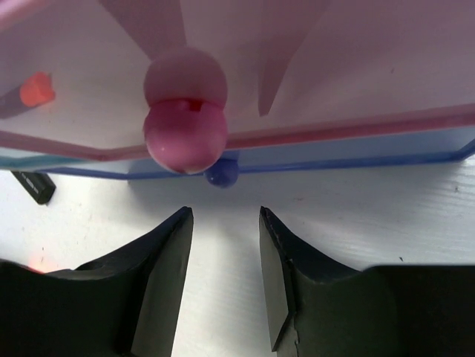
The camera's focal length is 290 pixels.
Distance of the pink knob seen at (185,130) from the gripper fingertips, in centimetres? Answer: 9.1 centimetres
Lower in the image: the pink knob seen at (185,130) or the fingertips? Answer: the fingertips
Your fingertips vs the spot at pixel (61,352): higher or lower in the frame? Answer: higher
